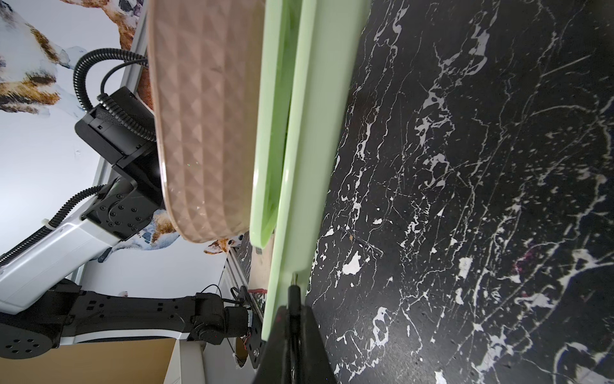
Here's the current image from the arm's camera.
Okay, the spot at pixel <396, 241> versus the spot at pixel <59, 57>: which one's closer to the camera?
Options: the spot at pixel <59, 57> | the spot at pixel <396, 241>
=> the spot at pixel <396, 241>
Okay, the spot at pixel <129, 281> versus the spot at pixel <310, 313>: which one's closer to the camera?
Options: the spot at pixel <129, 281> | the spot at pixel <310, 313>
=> the spot at pixel <310, 313>
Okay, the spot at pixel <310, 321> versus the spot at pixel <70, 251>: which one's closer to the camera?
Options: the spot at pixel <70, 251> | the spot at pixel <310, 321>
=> the spot at pixel <310, 321>
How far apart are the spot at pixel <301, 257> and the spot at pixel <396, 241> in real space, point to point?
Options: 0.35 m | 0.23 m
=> 0.23 m
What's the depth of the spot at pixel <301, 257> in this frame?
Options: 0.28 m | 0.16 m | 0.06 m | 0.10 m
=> 0.10 m
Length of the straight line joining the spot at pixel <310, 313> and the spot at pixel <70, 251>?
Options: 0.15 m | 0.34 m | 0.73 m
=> 0.34 m
